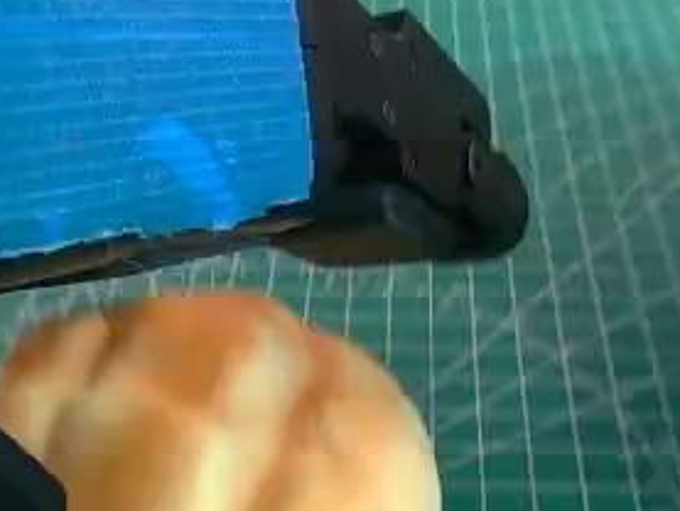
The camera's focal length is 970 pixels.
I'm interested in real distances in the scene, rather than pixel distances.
distance from point <187, 283> to point <592, 173>? 0.11 meters.
distance from point <35, 320> to point <533, 163>? 0.14 meters.
distance from point <15, 82> to point <565, 354>? 0.17 meters.
Along the viewing direction, how far away is point <35, 320>? 0.22 meters.
